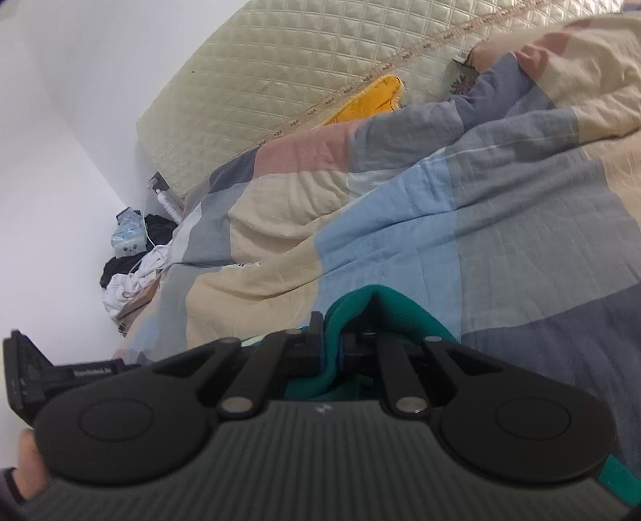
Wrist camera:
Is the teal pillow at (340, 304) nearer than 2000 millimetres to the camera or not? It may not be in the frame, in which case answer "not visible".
not visible
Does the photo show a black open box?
nope
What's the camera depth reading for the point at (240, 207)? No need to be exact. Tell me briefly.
The distance from the camera to the point at (240, 207) is 524 millimetres.
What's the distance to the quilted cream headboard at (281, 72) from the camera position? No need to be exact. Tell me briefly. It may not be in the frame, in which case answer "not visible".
The quilted cream headboard at (281, 72) appears at a camera distance of 660 millimetres.
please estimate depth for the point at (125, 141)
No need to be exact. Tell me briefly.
From where the picture was taken, the point at (125, 141) is about 1006 millimetres away.
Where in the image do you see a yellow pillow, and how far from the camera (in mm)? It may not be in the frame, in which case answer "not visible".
(369, 100), 585 millimetres
